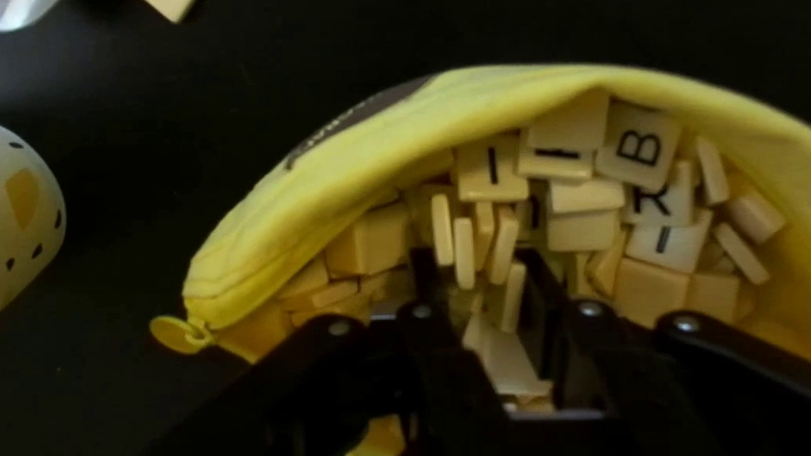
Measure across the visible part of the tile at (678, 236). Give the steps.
Physical size ≈ 1.7 cm
Endpoints: (640, 224), (704, 244)
Size in pixels = √((704 − 640)² + (244 − 224)²) = 67 px
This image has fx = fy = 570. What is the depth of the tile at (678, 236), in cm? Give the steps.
Depth = focal length × physical size ÷ size in pixels = 570 × 1.7 ÷ 67 = 14.5 cm
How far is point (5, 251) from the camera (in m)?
0.16
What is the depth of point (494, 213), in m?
0.15
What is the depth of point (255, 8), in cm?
17.0
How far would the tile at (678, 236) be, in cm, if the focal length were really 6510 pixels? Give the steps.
Depth = focal length × physical size ÷ size in pixels = 6510 × 1.7 ÷ 67 = 165.2 cm
